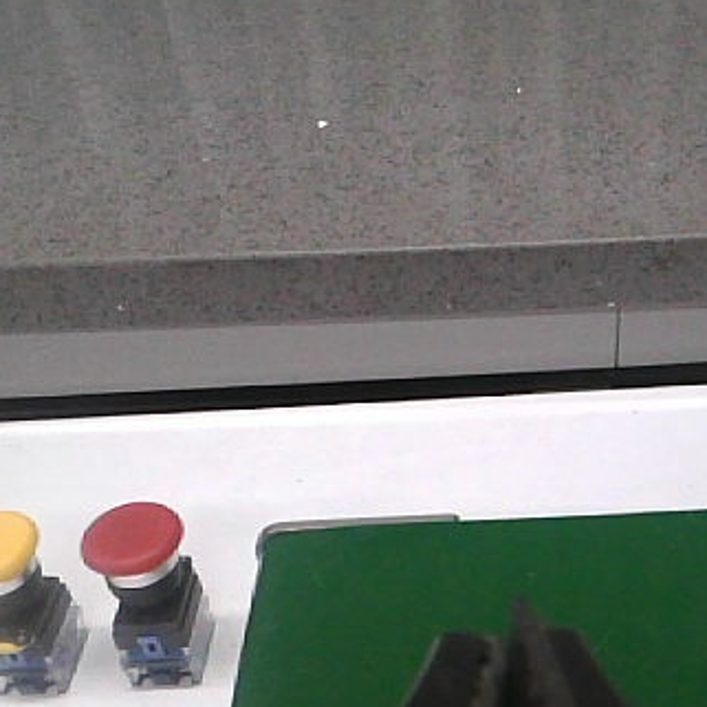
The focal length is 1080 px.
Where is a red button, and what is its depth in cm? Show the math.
Position in the image: (133, 536)
Opposite edges: (84, 539), (181, 539)
Size in the image = 181 - 84 = 97 px
Actual size ≈ 3.7 cm
Depth = focal length × actual size / size in the image = 1080 × 3.7 / 97 = 41.2 cm
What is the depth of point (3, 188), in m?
0.600
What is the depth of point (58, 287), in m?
0.547
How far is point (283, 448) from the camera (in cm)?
57.5
